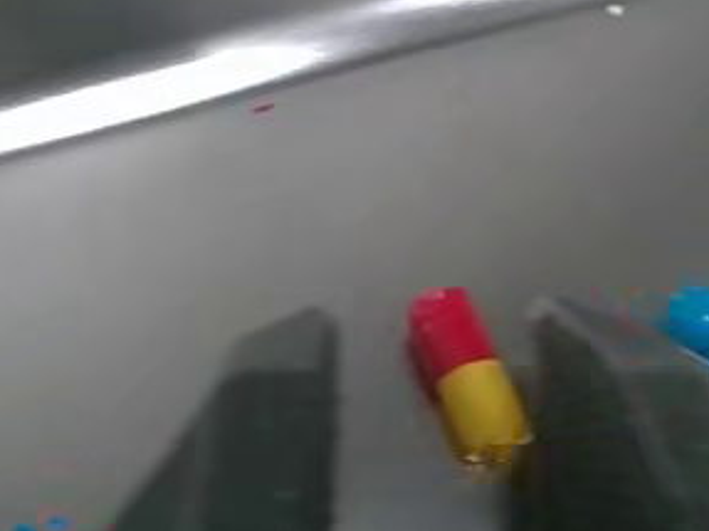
Longest visible extent of the red-yellow capsule @ (465, 376), in centimetres? Leave out the unit.
2.1
